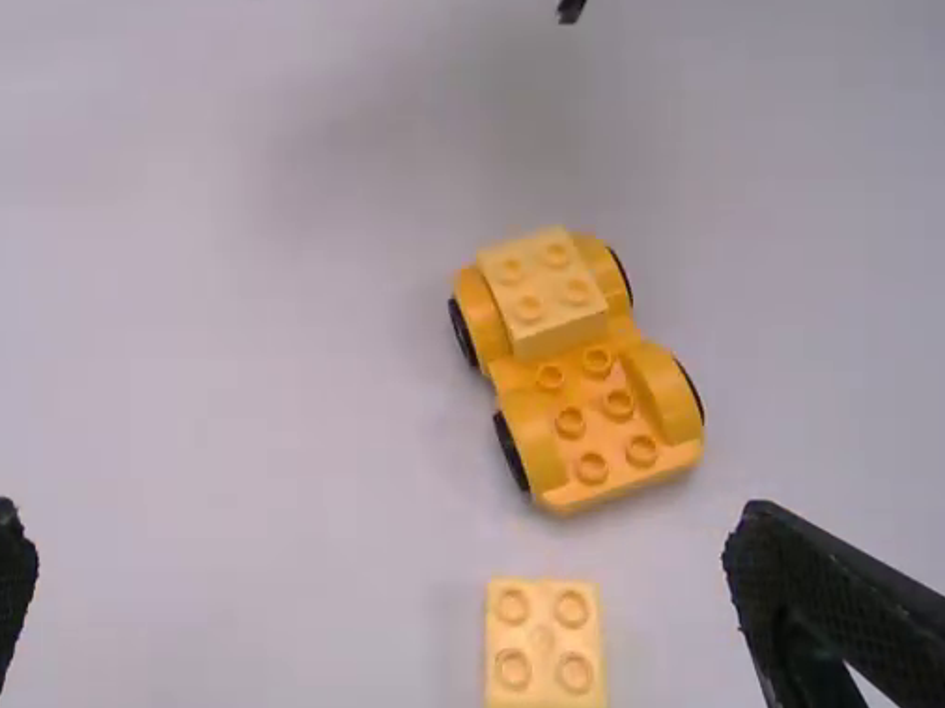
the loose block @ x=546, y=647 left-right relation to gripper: right
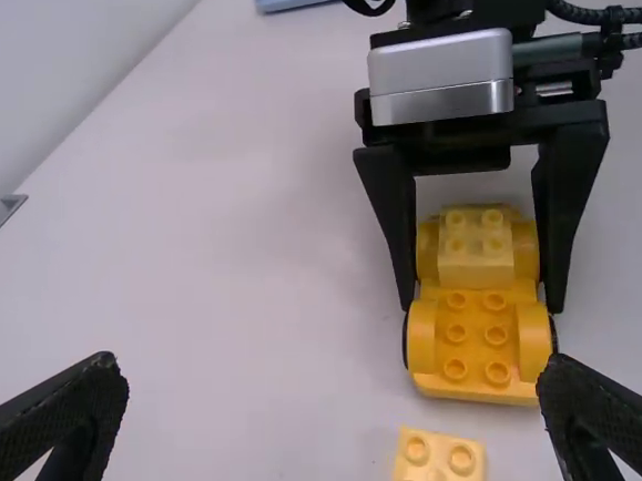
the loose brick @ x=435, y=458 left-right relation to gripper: right
